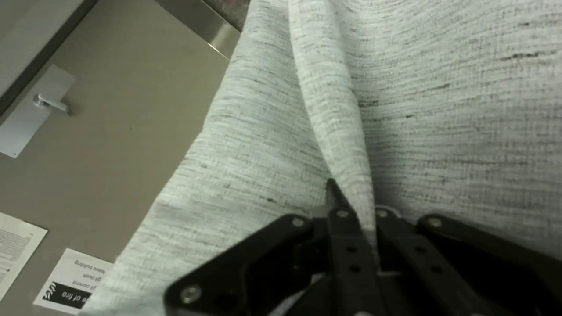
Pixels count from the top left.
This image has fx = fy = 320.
1. Estimate the real-world distance between the spot at 24,137 and the spot at 84,197.
Around 1.1 ft.
2. Estimate the real-world distance between the spot at 362,242 and the spot at 30,160.
Around 5.3 ft.
3. Estimate the real-world distance between the spot at 40,113 and the spot at 354,267.
Around 5.4 ft.
4. How far is the spot at 30,160 from me, looking through this camera?
Around 4.4 ft.
5. Is it the spot at 362,242 or the spot at 24,26 that's closer to the camera?
The spot at 362,242.
6. Estimate depth: the spot at 40,113.
Around 4.5 ft.
